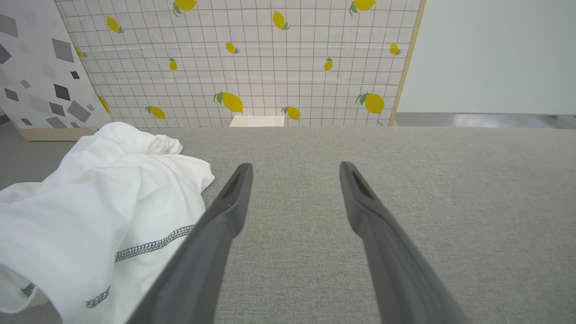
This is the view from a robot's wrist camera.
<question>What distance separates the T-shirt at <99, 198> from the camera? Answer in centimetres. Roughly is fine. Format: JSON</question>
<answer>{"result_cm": 17}</answer>
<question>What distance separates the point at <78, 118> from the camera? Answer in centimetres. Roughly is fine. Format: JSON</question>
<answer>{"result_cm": 95}</answer>
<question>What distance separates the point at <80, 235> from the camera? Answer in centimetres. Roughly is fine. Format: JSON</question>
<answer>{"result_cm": 16}</answer>
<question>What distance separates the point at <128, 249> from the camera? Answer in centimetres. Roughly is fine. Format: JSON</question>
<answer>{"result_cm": 19}</answer>
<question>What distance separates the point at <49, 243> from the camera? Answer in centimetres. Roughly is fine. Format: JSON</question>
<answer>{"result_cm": 15}</answer>
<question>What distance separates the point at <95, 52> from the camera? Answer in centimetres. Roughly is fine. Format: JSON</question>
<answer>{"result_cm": 79}</answer>
